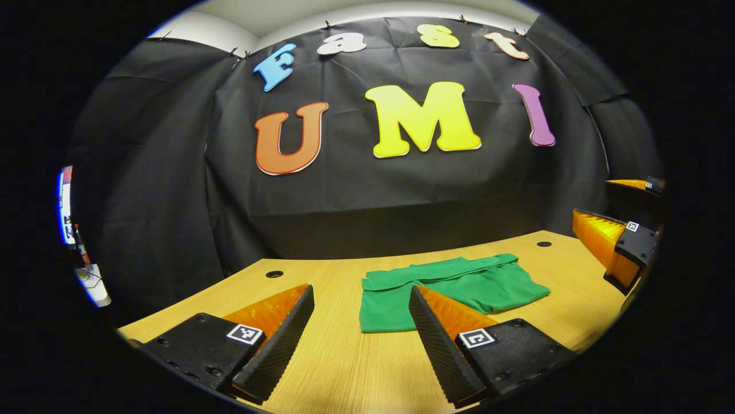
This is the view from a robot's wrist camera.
Input: Depth of pixel (459,229) from the viewer? Report lengths in millimeters. Roughly is fine.
Output: 519 millimetres
Input: Pixel (398,150) — depth? Report lengths in millimeters. Roughly is fine.
Output: 514 millimetres
Input: If you stretched a string from pixel (459,229) straight to pixel (484,238), how long would it be? Report lengths in millimeters. Roughly is fine.
Output: 110 millimetres
Input: the depth at pixel (484,238)? Report lengths in millimeters. Roughly is fine.
Output: 513 millimetres
Input: How far into the scene is pixel (460,129), counting from the camera? Report lengths in millimeters. Roughly is fine.
Output: 478 millimetres
Input: Depth estimate for pixel (207,190), please. Report lengths in millimeters. Roughly is fine.
Output: 545 millimetres
Input: How far back from the lens is pixel (428,121)? Report lengths in millimeters. Roughly is fine.
Output: 490 millimetres
